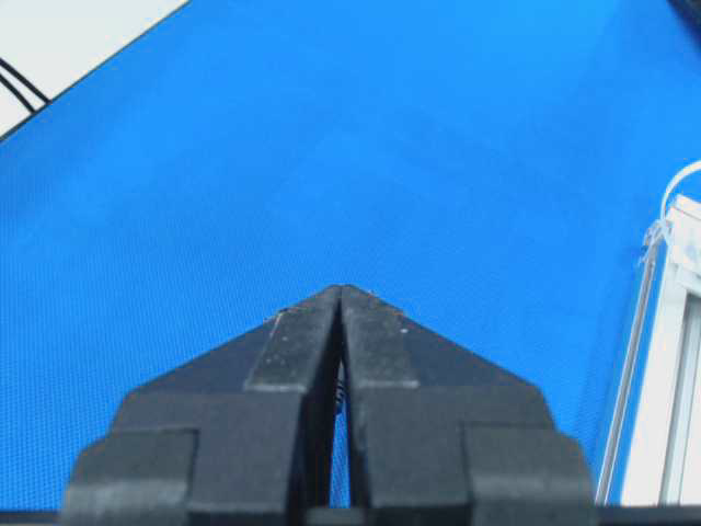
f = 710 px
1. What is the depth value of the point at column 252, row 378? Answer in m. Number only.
0.100
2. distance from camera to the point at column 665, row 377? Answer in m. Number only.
0.254
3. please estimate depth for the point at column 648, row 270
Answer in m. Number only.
0.309
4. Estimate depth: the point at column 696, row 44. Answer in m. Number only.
0.470
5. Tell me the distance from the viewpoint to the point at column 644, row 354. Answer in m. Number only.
0.265
